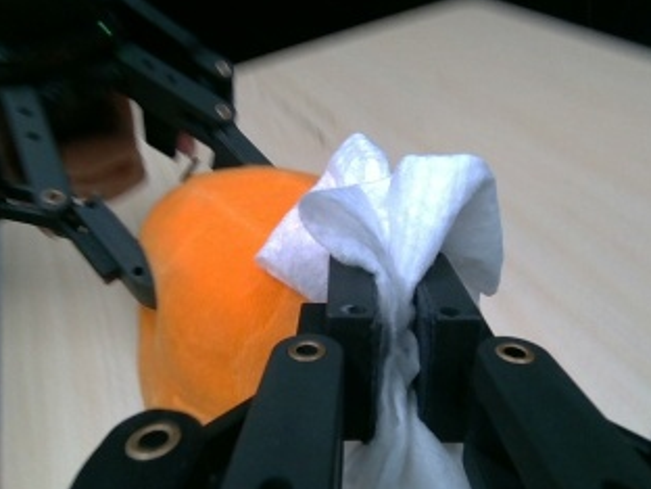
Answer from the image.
The spot at <153, 118>: how much farther than the bunched white wipe @ <397, 216>? A rough figure will do.

I'd say 4 inches.

Depth of the spot at <547, 101> from the viewer? A rough figure will do.

Somewhere near 16 inches.

So how far away from us is the spot at <341, 329> in this picture? A rough figure will do.

That's 3 inches.

